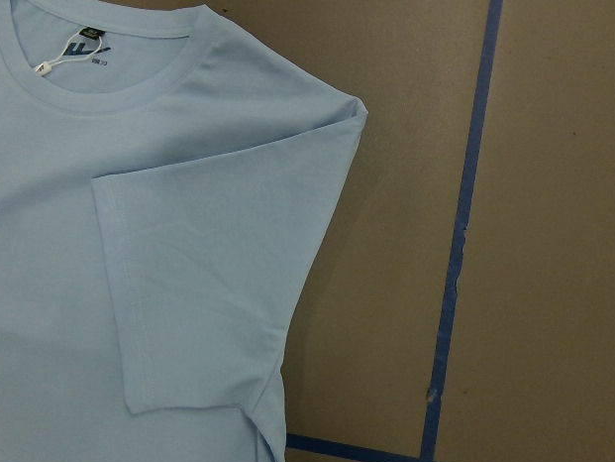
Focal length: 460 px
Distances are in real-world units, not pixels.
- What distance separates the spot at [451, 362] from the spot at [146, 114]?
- 30.3 cm
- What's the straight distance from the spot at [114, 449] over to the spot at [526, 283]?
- 32.8 cm
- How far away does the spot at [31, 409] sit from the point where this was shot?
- 33.8 cm
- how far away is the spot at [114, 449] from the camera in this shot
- 33.3 cm
